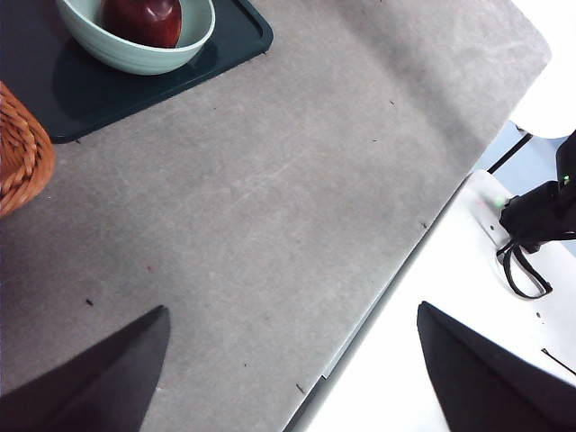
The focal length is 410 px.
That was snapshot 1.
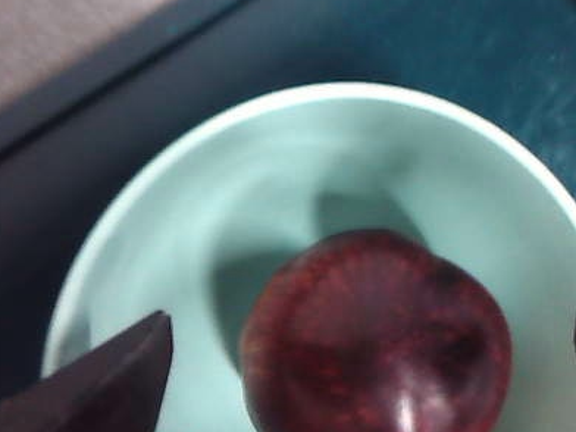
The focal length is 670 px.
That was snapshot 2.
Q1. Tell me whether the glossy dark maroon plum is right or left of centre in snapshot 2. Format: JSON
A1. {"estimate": "right"}

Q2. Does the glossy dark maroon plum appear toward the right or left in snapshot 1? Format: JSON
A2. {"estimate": "left"}

